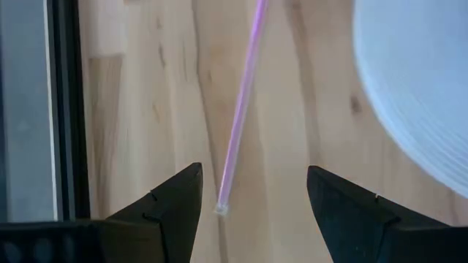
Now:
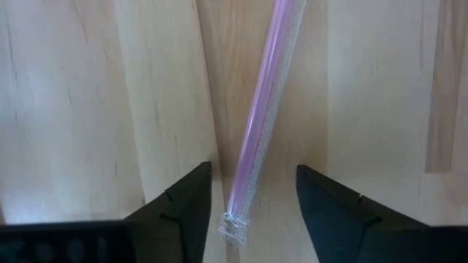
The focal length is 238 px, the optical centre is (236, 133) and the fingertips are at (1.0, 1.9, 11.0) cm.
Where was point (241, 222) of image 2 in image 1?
[225, 207]
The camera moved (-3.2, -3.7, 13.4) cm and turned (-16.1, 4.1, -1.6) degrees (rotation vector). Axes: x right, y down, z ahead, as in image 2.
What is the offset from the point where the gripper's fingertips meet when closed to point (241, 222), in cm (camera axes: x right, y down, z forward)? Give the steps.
In image 1: (225, 207)
Lens distortion: small
Without the rotation = (225, 207) rotated by (16.1, -4.1, 1.6) degrees = (208, 138)
Shift in y = 138 − 222 = -84 px
Pixels from centre = 138 − 133 = 5 px
Depth = (focal length × move down − pixels from centre × move ahead) ÷ shift = (238 × (-3.7) − 5 × 13.4) ÷ (-84) = (-880.6 − 67) ÷ (-84) = -947.6 ÷ (-84) = 11.3 cm
Right of the camera = (x − centre x) × depth ÷ focal length = (241 − 236) × 11.3 ÷ 238 = 0.2 cm
Down from the camera = (y − centre y) × depth ÷ focal length = (222 − 133) × 11.3 ÷ 238 = 4.2 cm
From the fingertips = (right, down, depth) − fingertips = (0.2, 4.2, 11.3) − (1.0, 1.9, 11.0) = (-0.8, 2.3, 0.3) cm
Between the fingers? no
